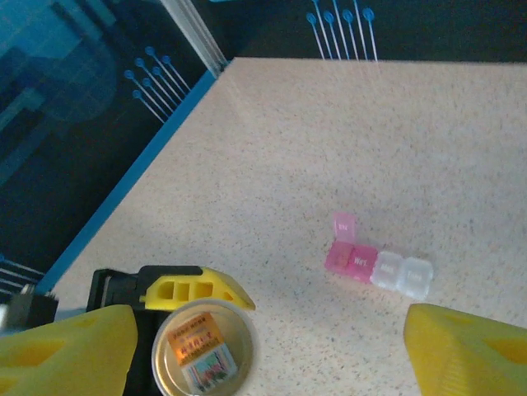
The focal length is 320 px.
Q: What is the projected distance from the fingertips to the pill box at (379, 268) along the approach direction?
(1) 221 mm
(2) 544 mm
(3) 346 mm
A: (1) 221 mm
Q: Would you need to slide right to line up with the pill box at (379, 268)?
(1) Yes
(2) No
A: (1) Yes
